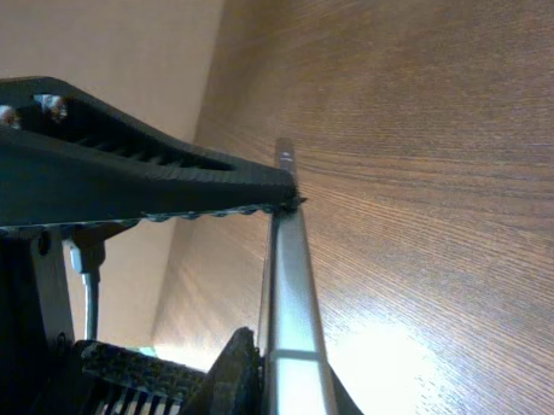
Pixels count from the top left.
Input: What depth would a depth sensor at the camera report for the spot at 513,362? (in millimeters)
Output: The spot at 513,362 lies at roughly 201 millimetres from the camera.
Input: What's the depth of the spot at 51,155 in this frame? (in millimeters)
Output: From the lens, the spot at 51,155 is about 69 millimetres away.
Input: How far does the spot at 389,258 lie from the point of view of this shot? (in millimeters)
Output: The scene depth at the spot at 389,258 is 284 millimetres.
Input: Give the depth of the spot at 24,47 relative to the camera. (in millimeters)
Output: The camera is separated from the spot at 24,47 by 590 millimetres.
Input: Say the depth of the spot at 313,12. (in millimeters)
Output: Looking through the camera, the spot at 313,12 is about 437 millimetres away.
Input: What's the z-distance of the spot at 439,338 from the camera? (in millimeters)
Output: The spot at 439,338 is at a depth of 238 millimetres.
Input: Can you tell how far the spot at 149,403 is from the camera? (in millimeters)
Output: The camera's distance to the spot at 149,403 comes out to 128 millimetres.
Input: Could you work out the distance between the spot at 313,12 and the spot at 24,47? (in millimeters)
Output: The distance from the spot at 313,12 to the spot at 24,47 is 453 millimetres.
